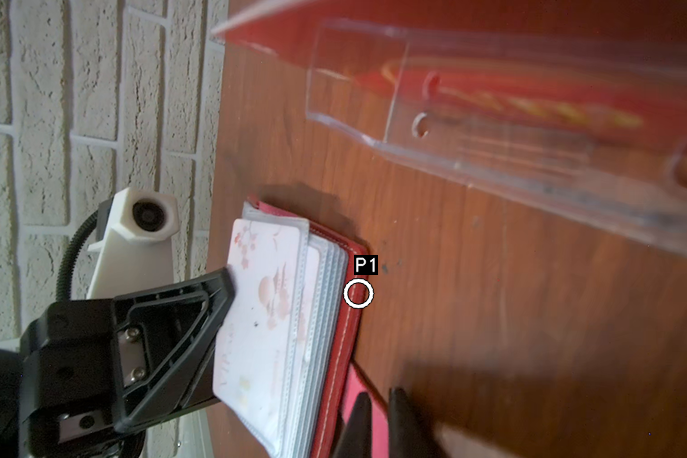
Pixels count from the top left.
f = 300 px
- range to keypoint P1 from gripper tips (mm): 37
